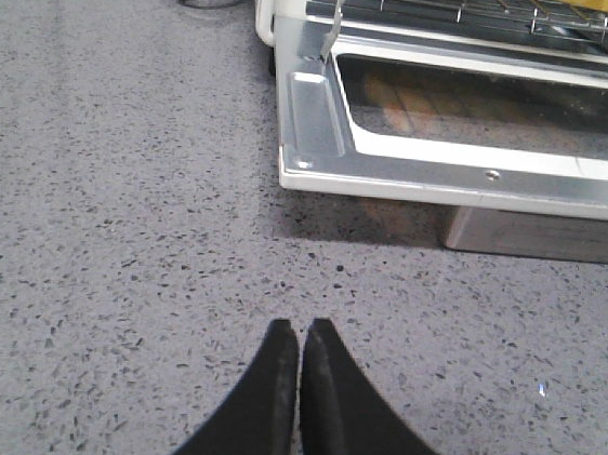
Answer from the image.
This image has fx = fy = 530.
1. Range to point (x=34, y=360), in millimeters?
Maybe 154 millimeters.
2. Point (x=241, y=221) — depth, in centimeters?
Roughly 21.4 centimeters from the viewpoint.
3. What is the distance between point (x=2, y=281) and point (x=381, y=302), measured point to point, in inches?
5.0 inches
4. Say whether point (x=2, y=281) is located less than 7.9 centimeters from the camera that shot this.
No.
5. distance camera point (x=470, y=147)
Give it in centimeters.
I'd estimate 21.4 centimeters.
